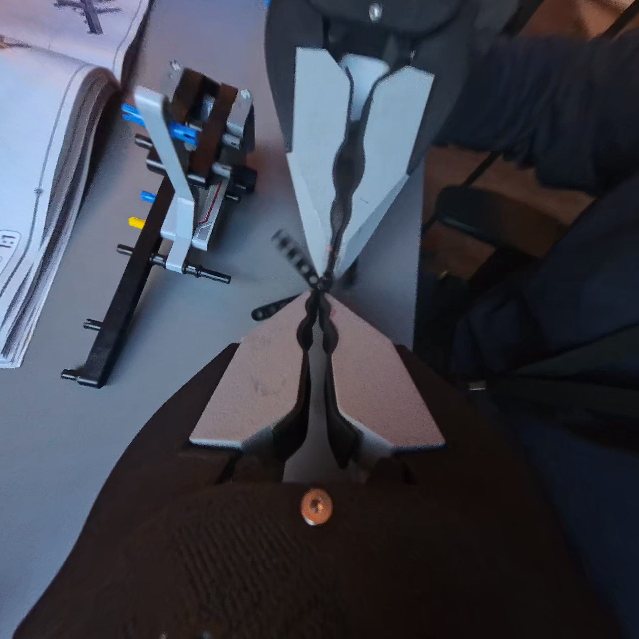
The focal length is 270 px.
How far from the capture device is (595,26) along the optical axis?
2980 mm

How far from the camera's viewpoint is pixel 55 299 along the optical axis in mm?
136

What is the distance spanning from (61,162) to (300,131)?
0.133 metres

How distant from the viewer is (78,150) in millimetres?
153

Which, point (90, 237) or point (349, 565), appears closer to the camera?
point (349, 565)

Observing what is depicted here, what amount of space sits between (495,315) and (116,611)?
327 mm

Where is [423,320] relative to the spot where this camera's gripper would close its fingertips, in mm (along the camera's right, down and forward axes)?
(143, 17, 218)

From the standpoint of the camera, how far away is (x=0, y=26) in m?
0.175

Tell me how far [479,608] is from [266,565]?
3.2cm

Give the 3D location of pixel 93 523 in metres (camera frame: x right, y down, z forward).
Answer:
(-0.043, 0.039, 0.051)

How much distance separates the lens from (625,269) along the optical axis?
18.3 cm

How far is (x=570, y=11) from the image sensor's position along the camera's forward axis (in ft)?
9.822

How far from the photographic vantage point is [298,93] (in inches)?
4.71

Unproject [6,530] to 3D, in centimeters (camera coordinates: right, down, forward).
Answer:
(-12.2, 8.2, 10.5)

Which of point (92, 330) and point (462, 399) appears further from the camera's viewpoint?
point (92, 330)

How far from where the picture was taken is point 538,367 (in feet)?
0.687

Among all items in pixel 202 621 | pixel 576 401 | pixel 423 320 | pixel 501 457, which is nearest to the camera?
pixel 202 621

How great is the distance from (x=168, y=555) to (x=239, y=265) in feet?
0.481

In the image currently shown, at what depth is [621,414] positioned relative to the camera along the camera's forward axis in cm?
16.5

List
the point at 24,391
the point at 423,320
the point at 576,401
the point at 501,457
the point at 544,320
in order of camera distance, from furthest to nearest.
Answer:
the point at 423,320 > the point at 544,320 > the point at 576,401 > the point at 24,391 > the point at 501,457

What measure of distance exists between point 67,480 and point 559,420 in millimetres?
285

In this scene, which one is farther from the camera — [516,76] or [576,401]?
[516,76]

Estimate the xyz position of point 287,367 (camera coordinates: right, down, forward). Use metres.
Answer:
(-0.010, 0.015, 0.086)

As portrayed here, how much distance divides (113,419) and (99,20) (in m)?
0.292

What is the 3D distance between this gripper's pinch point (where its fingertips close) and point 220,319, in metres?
0.058

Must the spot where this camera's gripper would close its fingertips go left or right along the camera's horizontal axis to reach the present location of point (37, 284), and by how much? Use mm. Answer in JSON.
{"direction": "left", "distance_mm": 142}

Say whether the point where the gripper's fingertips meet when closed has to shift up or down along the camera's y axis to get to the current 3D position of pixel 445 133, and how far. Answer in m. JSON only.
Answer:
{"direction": "up", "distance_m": 0.169}
